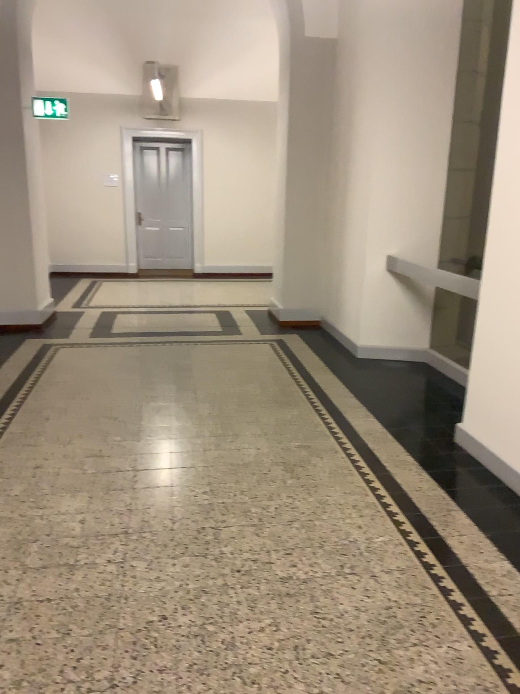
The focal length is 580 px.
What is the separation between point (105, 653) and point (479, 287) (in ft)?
8.50

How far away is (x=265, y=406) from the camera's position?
4.12 metres

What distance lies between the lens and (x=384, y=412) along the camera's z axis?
4.07 m

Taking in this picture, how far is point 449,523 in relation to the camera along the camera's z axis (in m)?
2.70

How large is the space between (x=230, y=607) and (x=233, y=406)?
2.05 metres

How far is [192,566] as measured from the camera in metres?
2.35

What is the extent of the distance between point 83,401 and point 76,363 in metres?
0.92

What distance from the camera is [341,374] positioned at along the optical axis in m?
4.93

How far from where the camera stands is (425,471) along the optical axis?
125 inches

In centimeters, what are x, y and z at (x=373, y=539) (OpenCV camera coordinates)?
(51, 89, 256)

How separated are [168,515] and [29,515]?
63 centimetres

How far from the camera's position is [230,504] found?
9.26 ft

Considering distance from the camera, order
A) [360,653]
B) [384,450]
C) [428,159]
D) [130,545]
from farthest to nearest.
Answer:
[428,159] > [384,450] > [130,545] > [360,653]

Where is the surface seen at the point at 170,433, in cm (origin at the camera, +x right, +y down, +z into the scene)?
(-55, 59, 361)

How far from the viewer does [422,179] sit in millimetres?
4973

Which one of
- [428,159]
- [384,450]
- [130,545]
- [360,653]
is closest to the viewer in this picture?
[360,653]

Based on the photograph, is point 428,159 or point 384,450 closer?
point 384,450

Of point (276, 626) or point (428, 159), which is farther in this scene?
point (428, 159)

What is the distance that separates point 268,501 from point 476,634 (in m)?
1.12

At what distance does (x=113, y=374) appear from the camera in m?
4.68

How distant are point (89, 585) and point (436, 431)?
2.39m

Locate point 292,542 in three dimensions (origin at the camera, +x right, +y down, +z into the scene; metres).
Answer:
(0.15, 0.89, 2.53)
